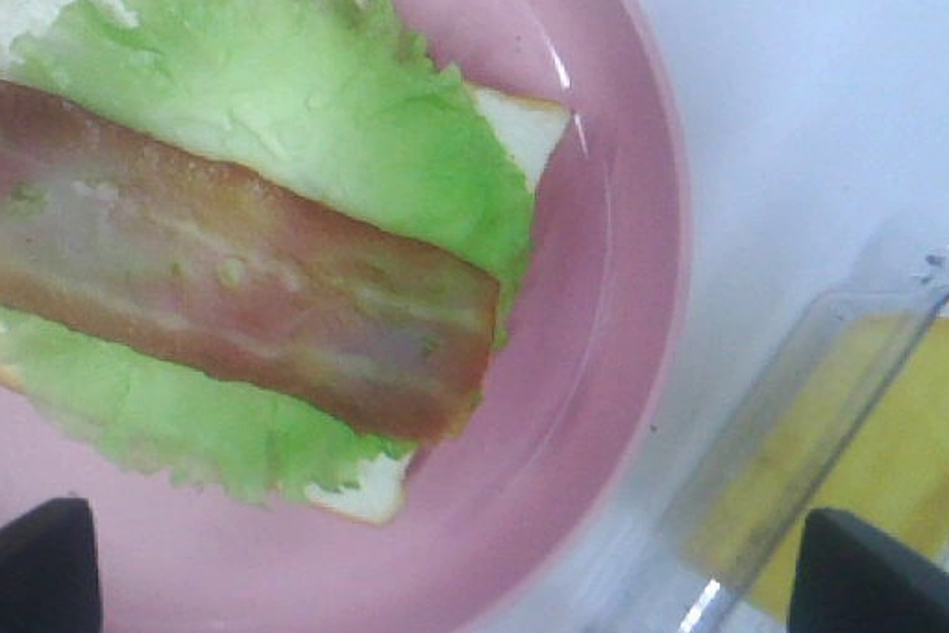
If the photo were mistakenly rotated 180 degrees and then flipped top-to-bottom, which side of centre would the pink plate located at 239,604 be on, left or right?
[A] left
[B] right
[B]
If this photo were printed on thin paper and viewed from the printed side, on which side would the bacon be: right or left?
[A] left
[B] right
[A]
